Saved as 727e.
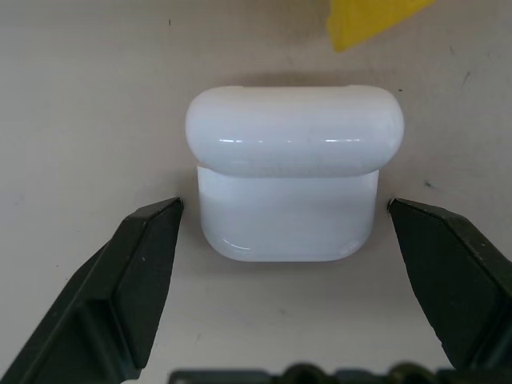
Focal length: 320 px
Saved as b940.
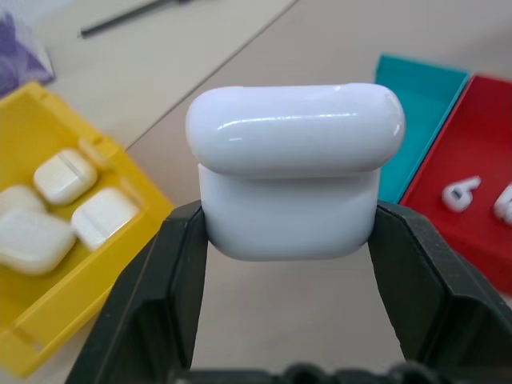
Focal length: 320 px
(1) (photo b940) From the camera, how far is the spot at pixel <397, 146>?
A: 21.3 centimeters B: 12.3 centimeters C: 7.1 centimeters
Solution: C: 7.1 centimeters
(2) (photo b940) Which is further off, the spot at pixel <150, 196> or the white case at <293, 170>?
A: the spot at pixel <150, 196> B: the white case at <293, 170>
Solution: A: the spot at pixel <150, 196>
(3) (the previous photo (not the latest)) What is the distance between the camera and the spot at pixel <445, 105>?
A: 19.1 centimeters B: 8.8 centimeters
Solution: B: 8.8 centimeters
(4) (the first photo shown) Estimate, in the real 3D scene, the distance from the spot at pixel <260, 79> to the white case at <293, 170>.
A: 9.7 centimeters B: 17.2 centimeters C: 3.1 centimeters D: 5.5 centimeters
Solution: C: 3.1 centimeters
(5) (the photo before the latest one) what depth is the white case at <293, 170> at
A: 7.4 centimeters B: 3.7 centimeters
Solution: A: 7.4 centimeters
